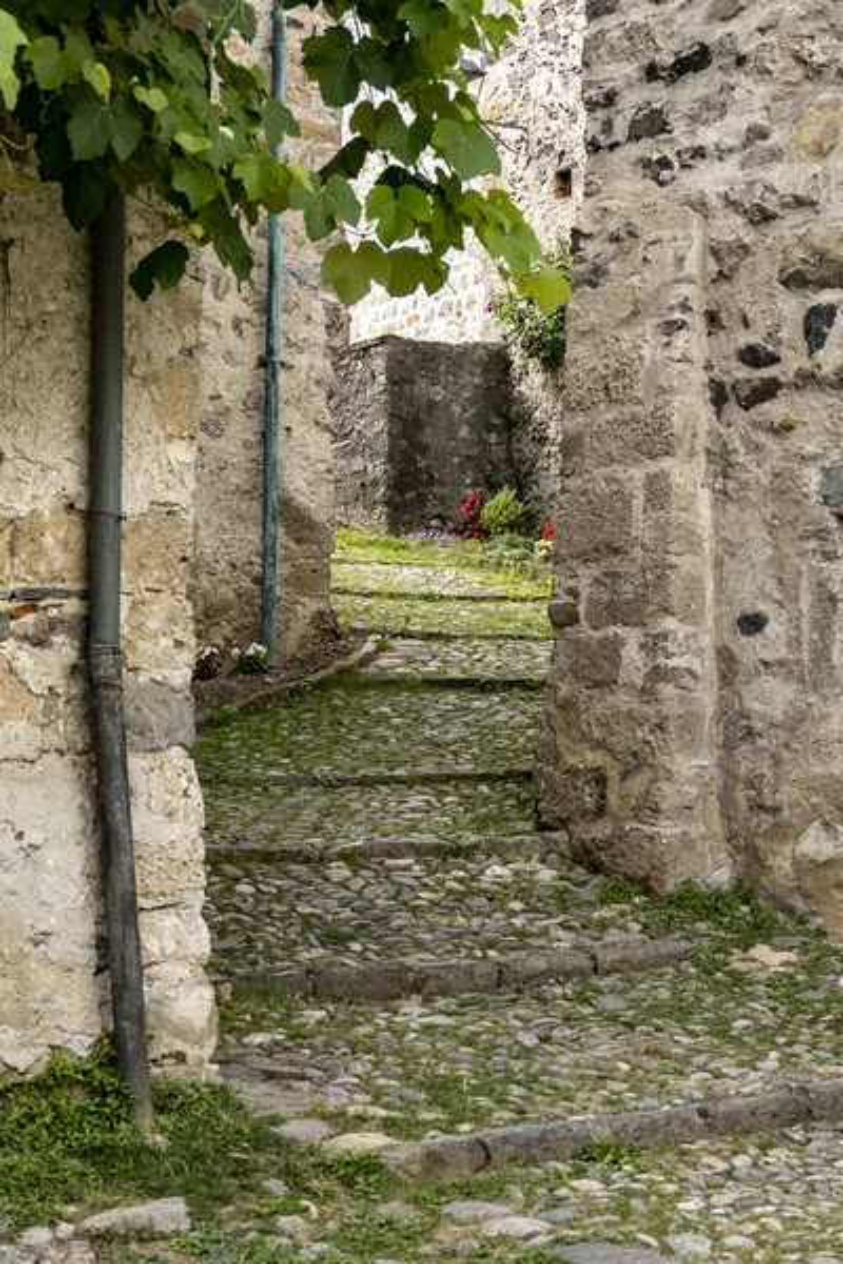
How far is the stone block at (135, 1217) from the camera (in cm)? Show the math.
Edges: (80, 1230), (190, 1212)
True size ≈ 20.2 cm
Size in pixels = √((190 - 80)² + (1230 - 1212)²) = 111 px
Focal length ≈ 1670 px
Depth = focal length · true size / size in pixels = 1670 · 20.2 / 111 = 303.9 cm
